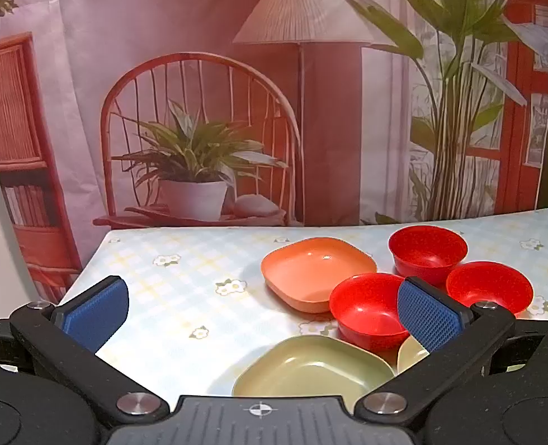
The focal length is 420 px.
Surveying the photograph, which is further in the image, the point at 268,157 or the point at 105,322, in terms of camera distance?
the point at 268,157

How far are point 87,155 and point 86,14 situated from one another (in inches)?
11.67

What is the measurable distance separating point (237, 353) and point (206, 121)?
1.479 ft

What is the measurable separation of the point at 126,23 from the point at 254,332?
0.59m

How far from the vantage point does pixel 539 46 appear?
0.61 m

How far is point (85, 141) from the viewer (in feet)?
2.62

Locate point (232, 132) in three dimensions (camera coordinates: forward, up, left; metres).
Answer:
(0.763, 0.168, 0.077)

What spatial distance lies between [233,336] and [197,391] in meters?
0.10

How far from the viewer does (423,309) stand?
12.3 centimetres

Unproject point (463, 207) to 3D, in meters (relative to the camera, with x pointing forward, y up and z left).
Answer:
(0.781, 0.023, -0.384)

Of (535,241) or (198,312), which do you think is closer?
(198,312)

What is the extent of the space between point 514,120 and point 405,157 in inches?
9.24

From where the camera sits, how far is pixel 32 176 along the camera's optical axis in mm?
846

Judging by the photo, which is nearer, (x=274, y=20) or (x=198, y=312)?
(x=198, y=312)

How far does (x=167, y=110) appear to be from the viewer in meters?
0.75

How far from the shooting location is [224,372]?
0.45 meters

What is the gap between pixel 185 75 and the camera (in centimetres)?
71.6

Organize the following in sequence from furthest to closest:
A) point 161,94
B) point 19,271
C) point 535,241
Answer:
1. point 19,271
2. point 161,94
3. point 535,241

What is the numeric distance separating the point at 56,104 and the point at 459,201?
2.794ft

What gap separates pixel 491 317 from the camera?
0.296 feet

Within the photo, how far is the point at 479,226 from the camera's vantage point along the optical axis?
70.3cm

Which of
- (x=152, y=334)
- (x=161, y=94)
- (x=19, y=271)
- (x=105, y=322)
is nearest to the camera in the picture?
(x=105, y=322)

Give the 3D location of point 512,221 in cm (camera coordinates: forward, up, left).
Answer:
(70.3, -0.7, -45.5)
